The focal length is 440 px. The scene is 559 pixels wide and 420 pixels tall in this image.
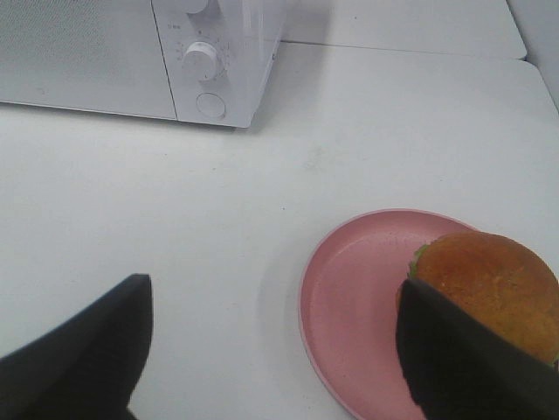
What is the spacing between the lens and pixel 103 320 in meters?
0.086

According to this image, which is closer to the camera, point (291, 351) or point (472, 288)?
point (472, 288)

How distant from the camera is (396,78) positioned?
0.634 metres

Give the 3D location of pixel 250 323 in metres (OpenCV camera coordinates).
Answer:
(-0.026, 0.112, 0.380)

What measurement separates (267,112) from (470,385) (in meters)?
0.517

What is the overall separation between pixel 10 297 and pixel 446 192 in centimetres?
44.7

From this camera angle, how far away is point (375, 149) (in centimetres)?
53.2

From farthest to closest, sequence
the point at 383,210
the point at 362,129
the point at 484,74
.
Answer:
the point at 484,74 → the point at 362,129 → the point at 383,210

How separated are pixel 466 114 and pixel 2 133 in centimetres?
59.6

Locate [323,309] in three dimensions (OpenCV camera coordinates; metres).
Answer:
(0.039, 0.102, 0.389)

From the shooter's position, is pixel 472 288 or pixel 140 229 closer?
pixel 472 288

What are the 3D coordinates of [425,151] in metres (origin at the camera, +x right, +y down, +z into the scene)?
(0.176, -0.051, 0.529)

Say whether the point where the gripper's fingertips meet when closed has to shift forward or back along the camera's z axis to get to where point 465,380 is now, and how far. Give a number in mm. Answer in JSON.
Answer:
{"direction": "back", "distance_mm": 30}

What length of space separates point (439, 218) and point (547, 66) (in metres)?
0.363

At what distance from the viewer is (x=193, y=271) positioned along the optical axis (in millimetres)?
416

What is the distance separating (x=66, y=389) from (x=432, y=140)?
0.535 meters

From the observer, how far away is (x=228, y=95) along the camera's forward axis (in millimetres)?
506

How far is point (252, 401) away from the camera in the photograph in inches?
13.29

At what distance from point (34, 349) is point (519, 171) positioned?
0.539 meters

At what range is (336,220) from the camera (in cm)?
45.7

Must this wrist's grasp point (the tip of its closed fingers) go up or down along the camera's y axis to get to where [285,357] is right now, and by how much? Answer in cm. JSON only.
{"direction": "down", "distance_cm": 10.3}

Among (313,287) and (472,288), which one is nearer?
(472,288)

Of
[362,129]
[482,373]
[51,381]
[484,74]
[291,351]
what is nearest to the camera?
[51,381]

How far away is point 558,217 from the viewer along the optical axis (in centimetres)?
46.1

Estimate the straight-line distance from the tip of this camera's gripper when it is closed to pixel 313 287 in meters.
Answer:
0.288

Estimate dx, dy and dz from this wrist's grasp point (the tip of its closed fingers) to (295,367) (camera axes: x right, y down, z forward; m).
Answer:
(0.013, 0.108, 0.234)

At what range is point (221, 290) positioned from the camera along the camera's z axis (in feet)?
1.319
